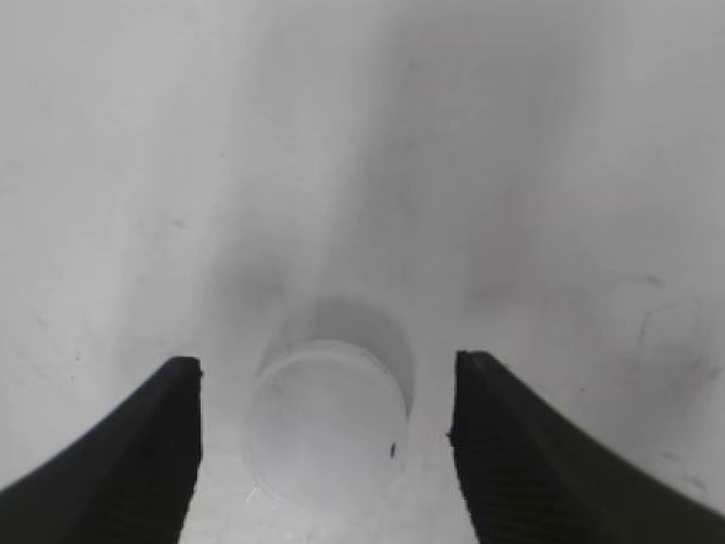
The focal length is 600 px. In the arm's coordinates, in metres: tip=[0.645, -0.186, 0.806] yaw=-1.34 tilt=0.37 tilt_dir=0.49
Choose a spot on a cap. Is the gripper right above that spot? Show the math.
Cap: pixel (329, 419)
Going straight down, the gripper lands at: (334, 379)
Offset right in the picture ≈ -0.001 m
Offset up in the picture ≈ -0.009 m
Picture right, in the arm's axes = (cos(yaw), sin(yaw)) = (cos(-1.34), sin(-1.34)) = (0.229, -0.973)
Picture up, in the arm's axes = (-sin(yaw), cos(yaw)) = (0.973, 0.229)
Move = offset right × picture right + offset up × picture up = -0.001 × (0.229, -0.973) + (-0.009) × (0.973, 0.229) = (-0.009, -0.001) m
New position = tip + move = (0.645, -0.186) + (-0.009, -0.001) = (0.636, -0.187) m
Length of the move = √((-0.009)² + (-0.001)²) = 0.009 m
Lined up (within 0.02 m)? 0.009 < 0.02, so yes
